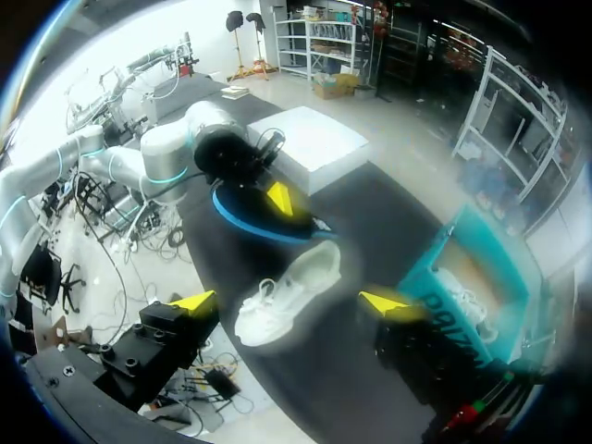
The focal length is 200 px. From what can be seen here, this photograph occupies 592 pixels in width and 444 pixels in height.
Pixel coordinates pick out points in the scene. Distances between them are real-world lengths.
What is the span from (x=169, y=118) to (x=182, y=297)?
52.66 inches

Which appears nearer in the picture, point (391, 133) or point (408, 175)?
point (408, 175)

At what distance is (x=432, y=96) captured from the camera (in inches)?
116.50

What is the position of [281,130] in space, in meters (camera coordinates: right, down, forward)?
(-0.031, -0.336, 0.650)

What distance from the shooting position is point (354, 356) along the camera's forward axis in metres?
0.353

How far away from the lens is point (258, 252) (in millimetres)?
510

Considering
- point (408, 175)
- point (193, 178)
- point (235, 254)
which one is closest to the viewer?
point (235, 254)

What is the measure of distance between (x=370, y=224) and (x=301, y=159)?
0.907 ft

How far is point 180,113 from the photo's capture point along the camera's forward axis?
1.149 metres

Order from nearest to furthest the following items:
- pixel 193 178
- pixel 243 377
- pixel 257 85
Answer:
pixel 193 178 < pixel 243 377 < pixel 257 85

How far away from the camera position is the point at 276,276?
1.556ft

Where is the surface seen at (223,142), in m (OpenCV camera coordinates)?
(-0.086, -0.105, 0.227)

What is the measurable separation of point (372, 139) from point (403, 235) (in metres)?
1.975

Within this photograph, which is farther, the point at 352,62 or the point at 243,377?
the point at 352,62

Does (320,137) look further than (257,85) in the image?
No

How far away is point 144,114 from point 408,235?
15.308ft

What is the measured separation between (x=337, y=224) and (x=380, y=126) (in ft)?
7.908

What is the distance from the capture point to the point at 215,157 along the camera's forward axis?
0.771 feet

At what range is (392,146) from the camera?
197.3 cm

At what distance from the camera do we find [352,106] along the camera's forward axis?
253.1cm

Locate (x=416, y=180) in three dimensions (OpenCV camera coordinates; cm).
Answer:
(130.1, -44.5, 167.2)

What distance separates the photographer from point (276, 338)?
1.224 ft

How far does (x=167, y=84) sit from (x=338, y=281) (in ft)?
12.633
